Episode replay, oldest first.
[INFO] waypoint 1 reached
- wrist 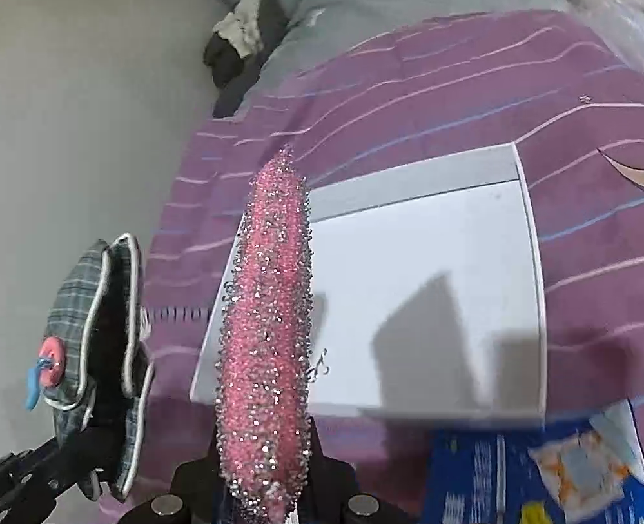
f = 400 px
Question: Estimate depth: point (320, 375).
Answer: Around 29.4cm.

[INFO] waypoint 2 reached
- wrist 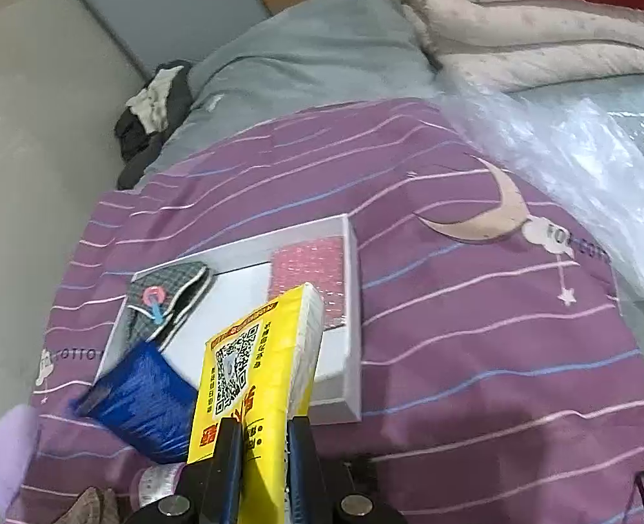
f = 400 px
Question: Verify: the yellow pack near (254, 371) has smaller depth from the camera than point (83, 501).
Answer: Yes.

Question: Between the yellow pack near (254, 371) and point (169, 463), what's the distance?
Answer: Around 20.5cm.

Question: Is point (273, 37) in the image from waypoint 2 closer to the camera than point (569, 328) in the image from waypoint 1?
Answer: No.

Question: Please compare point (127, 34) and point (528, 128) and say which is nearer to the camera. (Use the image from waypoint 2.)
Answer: Point (528, 128).

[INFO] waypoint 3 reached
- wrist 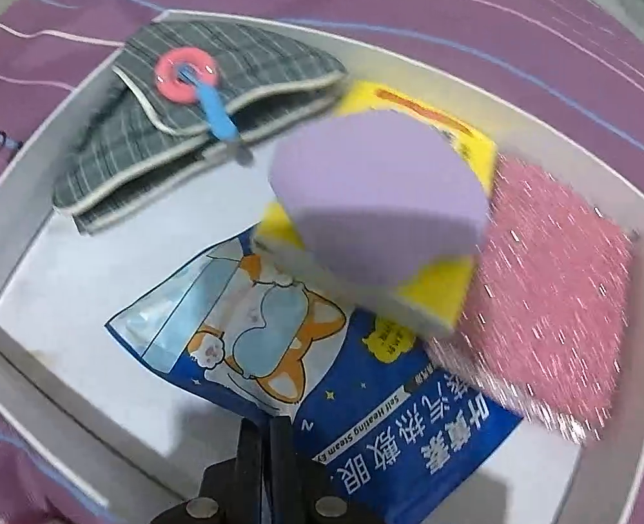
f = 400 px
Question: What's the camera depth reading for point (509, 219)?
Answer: Around 12.9cm.

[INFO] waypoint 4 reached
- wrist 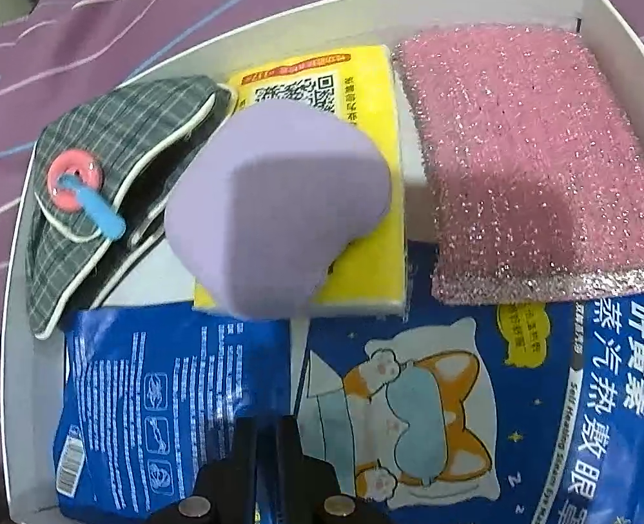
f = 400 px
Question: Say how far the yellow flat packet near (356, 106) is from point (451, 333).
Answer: Around 7.5cm.

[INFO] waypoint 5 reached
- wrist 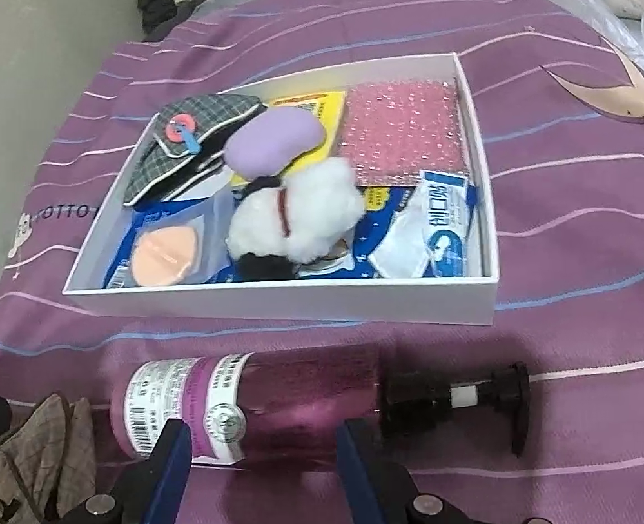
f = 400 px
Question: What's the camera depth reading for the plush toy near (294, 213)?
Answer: Around 19.5cm.

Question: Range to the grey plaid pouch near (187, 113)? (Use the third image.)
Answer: Around 12.1cm.

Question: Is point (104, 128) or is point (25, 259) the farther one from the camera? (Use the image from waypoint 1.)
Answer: Point (104, 128).

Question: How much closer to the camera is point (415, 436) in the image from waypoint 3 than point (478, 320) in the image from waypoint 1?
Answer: 13.9cm.

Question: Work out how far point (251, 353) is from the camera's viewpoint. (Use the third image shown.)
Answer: Around 11.0cm.

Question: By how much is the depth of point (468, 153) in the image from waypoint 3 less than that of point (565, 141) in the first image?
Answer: 11.8cm.

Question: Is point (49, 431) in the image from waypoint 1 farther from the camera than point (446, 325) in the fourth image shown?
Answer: Yes.

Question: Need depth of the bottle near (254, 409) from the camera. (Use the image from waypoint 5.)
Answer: Around 14.5cm.

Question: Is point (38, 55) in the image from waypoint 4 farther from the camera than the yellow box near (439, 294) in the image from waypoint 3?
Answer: Yes.

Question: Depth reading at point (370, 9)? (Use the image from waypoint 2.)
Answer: Around 72.8cm.

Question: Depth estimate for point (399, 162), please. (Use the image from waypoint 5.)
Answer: Around 23.0cm.

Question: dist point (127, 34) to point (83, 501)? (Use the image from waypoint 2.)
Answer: Around 119.7cm.

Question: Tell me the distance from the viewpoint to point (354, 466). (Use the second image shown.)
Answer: Around 24.0cm.

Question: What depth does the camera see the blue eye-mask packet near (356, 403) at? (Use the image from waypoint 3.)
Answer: Around 10.8cm.

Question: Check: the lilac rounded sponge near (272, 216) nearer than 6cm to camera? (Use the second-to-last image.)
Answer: No.

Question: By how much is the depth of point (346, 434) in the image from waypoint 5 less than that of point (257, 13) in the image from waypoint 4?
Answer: 4.0cm.

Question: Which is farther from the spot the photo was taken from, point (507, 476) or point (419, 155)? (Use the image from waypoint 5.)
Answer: Point (419, 155).

